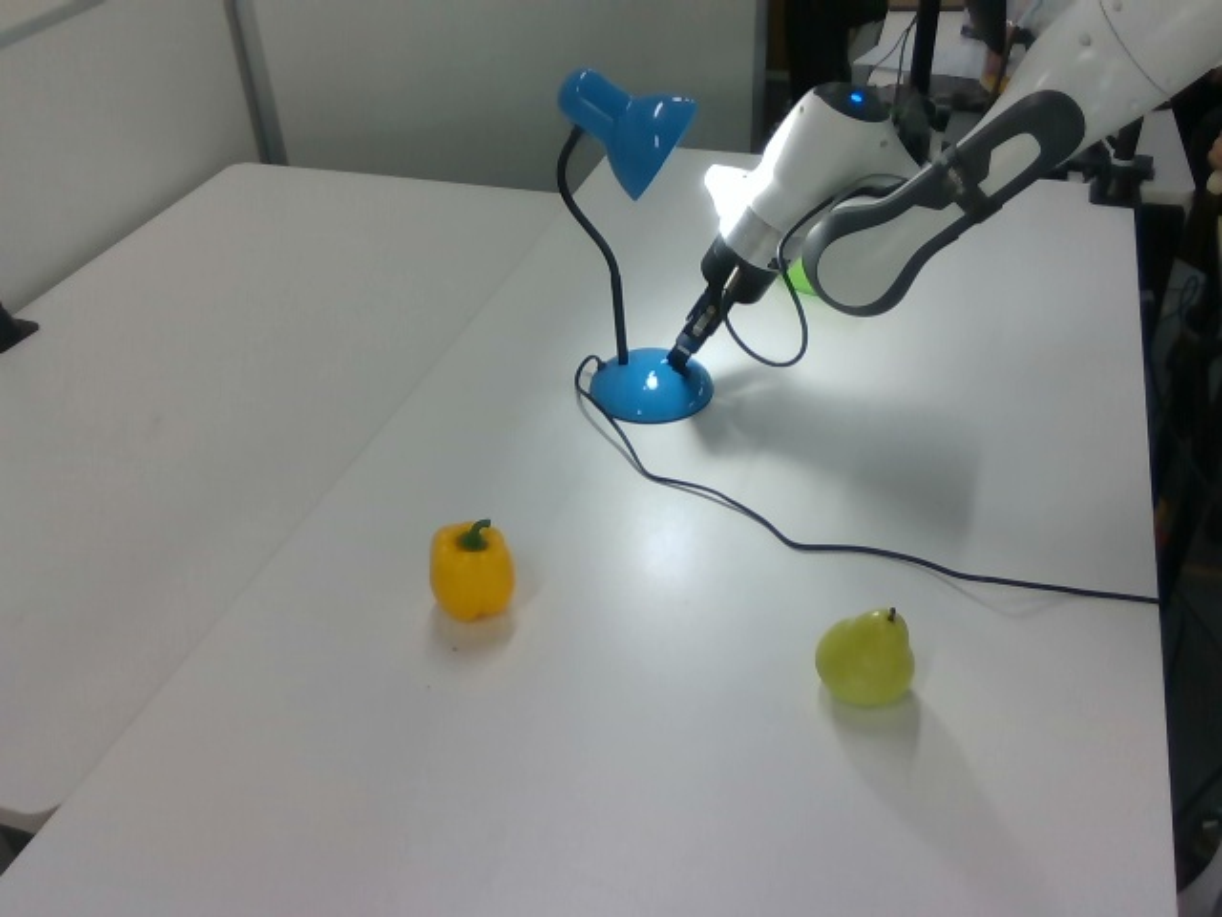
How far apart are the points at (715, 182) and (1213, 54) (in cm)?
46.1
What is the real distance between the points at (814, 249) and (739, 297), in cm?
16.2
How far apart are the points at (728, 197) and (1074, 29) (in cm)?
35.2
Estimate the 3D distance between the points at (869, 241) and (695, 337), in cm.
25.0
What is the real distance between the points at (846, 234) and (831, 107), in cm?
12.4
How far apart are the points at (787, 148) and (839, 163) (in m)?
0.050
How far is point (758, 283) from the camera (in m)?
1.173
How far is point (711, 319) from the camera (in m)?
1.203
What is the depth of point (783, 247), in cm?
112.7
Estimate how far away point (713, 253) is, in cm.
117.8
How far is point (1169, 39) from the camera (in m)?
0.878
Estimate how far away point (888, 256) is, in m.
0.996
